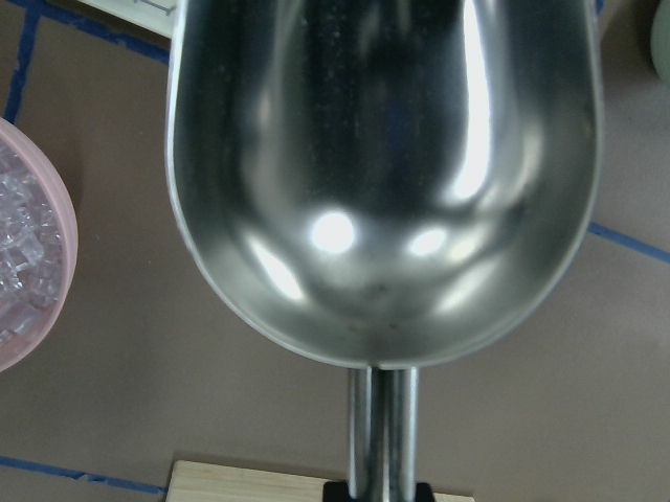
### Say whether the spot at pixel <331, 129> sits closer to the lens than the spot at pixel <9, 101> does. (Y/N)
Y.

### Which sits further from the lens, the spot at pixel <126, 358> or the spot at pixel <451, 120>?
spot at pixel <126, 358>

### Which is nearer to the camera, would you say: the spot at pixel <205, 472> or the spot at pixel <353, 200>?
spot at pixel <353, 200>

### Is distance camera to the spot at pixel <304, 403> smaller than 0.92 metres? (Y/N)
Y.

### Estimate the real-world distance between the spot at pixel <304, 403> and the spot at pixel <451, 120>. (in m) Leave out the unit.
0.394

